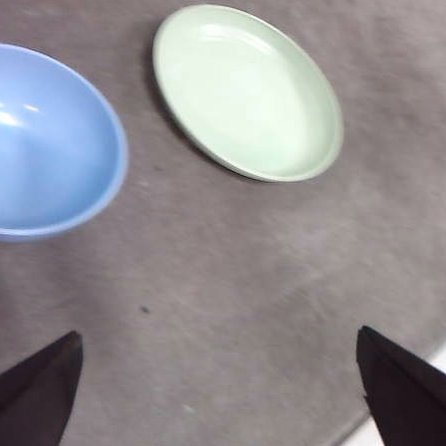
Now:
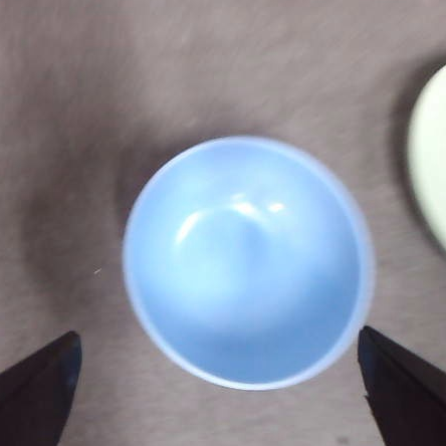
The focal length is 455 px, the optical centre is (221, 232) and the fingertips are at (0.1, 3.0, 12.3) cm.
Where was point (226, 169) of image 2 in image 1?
out of view
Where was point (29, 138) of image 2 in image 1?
out of view
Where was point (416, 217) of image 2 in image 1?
[178, 133]
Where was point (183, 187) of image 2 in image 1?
out of view
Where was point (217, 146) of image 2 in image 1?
out of view
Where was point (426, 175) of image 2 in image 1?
[171, 91]
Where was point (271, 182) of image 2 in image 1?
[27, 86]
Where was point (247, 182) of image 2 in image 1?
[3, 88]
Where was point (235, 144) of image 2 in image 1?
out of view
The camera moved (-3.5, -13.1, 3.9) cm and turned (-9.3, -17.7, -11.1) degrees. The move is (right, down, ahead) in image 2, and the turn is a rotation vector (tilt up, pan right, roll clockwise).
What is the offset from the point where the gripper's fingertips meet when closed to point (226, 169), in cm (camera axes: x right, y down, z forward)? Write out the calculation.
Same point in image 1: out of view, so can't triangulate
Depth by eye ≈ 27.0 cm
Right of the camera = (x - centre x) · depth / focal length = (226 - 221) · 27.0 / 455 = 0.3 cm
Down from the camera = (y - centre y) · depth / focal length = (169 - 232) · 27.0 / 455 = -3.7 cm
Offset = (right, down, depth) - fingertips = (0.3, -3.7, 27.0) - (0.1, 3.0, 12.3) = (0.2, -6.7, 14.7) cm
Between the fingers? no
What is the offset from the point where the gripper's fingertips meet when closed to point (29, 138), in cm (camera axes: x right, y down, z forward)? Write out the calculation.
Same point in image 1: out of view, so can't triangulate
Depth by eye ≈ 27.9 cm
Right of the camera = (x - centre x) · depth / focal length = (29 - 221) · 27.9 / 455 = -11.8 cm
Down from the camera = (y - centre y) · depth / focal length = (138 - 232) · 27.9 / 455 = -5.8 cm
Offset = (right, down, depth) - fingertips = (-11.8, -5.8, 27.9) - (0.1, 3.0, 12.3) = (-11.9, -8.8, 15.6) cm
Between the fingers? no
